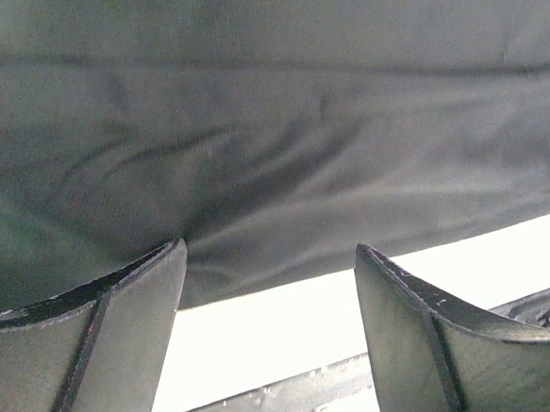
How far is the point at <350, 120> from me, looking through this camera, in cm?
about 16 centimeters
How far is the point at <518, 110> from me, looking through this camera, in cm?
about 20 centimeters
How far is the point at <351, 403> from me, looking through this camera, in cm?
about 37 centimeters
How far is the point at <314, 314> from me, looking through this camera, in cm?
about 24 centimeters
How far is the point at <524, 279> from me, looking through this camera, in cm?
about 37 centimeters
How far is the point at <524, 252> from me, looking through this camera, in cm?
about 32 centimeters
